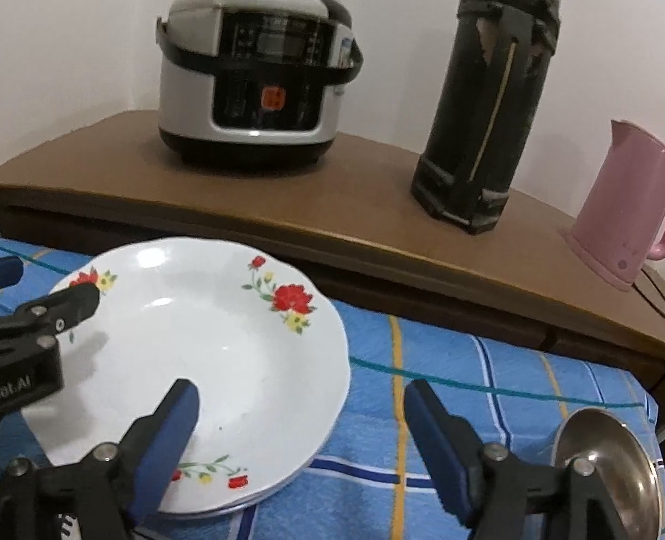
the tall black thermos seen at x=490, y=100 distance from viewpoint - 25.0 cm
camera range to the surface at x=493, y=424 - 19.7 cm
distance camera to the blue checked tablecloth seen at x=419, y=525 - 13.5 cm
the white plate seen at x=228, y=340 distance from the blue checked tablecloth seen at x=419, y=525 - 16.0 cm
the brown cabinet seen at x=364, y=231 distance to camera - 27.6 cm
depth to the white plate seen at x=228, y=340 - 20.0 cm
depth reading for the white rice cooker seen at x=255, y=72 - 25.4 cm
